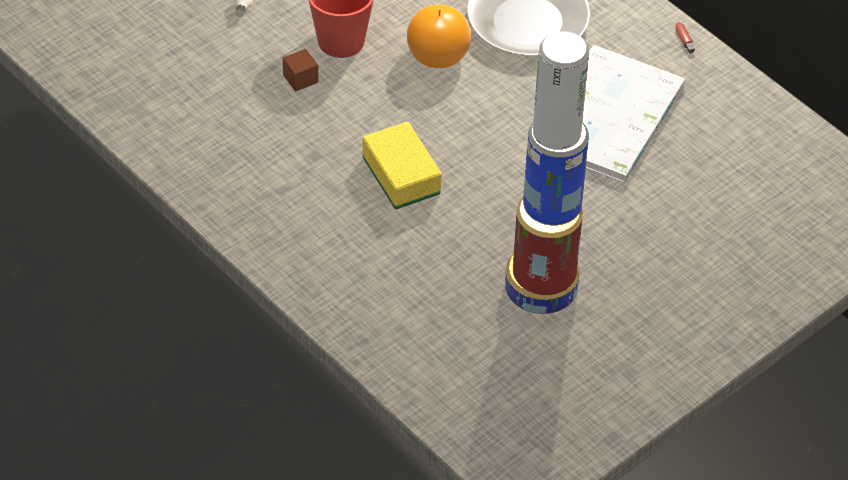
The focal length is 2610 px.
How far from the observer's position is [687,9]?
154.45 inches

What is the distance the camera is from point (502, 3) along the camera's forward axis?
3.319 meters

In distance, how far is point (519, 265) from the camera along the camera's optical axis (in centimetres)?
295.0

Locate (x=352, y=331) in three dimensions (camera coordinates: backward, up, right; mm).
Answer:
(-2975, -104, -82)

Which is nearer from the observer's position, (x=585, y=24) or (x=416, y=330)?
(x=416, y=330)

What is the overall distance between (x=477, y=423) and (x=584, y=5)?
2.160 feet

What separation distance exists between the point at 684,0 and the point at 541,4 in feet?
2.127

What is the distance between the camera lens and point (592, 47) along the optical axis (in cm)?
325.7

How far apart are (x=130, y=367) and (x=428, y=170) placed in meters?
0.990

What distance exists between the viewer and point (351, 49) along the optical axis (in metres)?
3.246

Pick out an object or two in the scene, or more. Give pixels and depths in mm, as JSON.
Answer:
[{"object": "book", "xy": [623, 110], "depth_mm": 3188}, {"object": "cube", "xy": [300, 70], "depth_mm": 3195}]

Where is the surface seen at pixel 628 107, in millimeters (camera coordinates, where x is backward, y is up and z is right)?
(-3191, 162, 250)

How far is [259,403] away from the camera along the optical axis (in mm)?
3887

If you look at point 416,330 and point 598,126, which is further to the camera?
point 598,126

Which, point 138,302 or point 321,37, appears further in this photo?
point 138,302

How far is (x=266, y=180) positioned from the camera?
3.121 meters

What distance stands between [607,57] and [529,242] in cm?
42.6

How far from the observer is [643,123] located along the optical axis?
3174mm
